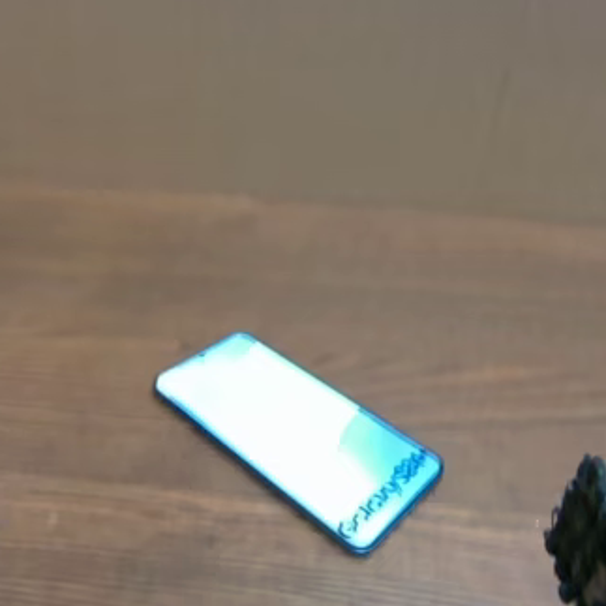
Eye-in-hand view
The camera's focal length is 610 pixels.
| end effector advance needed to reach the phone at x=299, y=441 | 18.4 cm |
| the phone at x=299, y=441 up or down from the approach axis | down |
